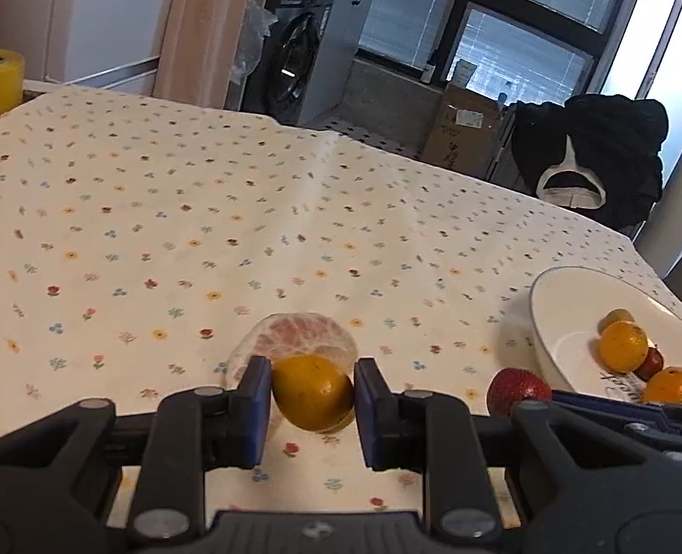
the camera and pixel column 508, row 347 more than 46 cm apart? No
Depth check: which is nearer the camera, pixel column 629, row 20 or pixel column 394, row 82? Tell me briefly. The nearer one is pixel column 629, row 20.
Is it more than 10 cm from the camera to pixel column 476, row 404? Yes
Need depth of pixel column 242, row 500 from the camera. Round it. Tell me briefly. Maybe 20 cm.
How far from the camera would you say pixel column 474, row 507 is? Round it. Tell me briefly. Close to 7 cm.
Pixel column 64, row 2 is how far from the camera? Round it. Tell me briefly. Maybe 73 cm.
